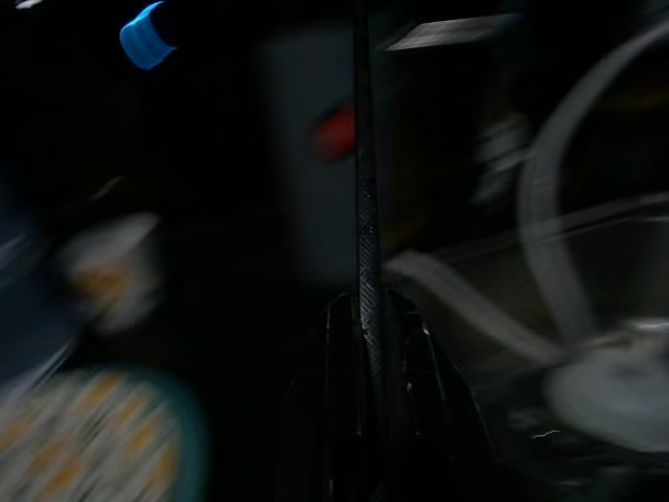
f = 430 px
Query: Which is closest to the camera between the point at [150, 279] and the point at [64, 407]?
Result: the point at [64, 407]
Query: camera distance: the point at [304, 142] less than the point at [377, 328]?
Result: no
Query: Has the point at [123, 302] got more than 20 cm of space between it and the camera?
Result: yes
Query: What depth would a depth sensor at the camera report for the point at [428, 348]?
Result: approx. 7.9 cm
